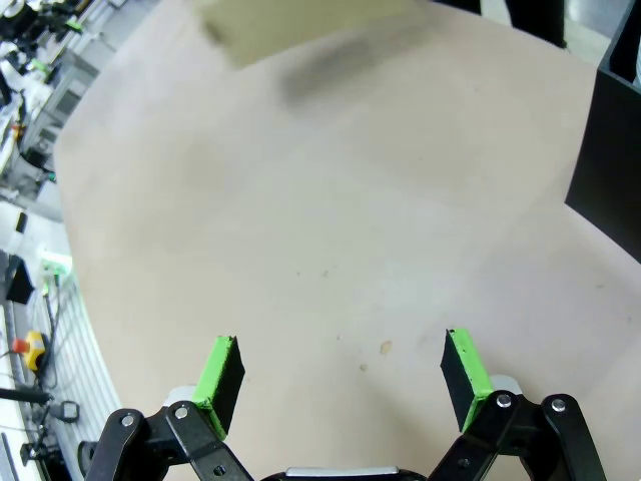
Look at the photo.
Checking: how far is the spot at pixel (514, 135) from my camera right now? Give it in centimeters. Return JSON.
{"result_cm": 25.7}

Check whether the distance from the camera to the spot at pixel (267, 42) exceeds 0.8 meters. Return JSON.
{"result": false}

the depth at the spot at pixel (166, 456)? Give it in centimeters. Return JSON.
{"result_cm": 9.0}

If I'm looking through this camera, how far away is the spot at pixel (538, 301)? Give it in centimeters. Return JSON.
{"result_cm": 21.7}

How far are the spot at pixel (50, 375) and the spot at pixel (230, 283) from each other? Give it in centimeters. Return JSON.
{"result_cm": 78.0}

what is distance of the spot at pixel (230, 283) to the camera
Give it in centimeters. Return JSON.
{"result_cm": 34.0}

